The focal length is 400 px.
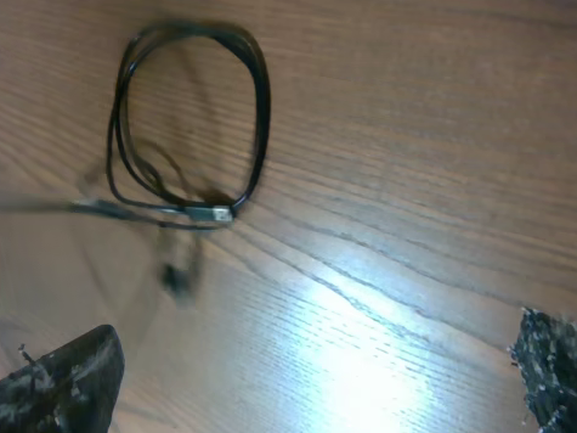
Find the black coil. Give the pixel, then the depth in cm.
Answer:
[185, 119], 31.5 cm

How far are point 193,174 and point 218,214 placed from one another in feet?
0.126

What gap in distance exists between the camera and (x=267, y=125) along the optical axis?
0.922 feet

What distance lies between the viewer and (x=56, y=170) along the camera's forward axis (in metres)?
0.403

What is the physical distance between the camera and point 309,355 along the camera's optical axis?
29.8cm

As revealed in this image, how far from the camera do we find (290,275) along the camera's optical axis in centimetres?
29.4

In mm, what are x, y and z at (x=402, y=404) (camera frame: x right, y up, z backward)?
(79, -130, -269)

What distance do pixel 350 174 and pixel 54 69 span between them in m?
0.307

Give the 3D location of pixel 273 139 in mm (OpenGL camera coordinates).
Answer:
(-10, 55, -280)

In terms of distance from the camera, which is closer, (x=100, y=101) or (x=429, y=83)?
(x=429, y=83)

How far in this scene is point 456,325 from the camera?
0.242m

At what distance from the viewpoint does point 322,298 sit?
28.5cm

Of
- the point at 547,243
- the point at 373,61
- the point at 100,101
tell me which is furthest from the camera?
the point at 100,101

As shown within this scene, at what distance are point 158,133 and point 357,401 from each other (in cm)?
26.2

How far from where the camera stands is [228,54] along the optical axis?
0.286 meters

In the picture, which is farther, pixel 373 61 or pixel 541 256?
pixel 373 61

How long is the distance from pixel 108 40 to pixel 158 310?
9.41 inches

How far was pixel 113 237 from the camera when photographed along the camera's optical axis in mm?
380
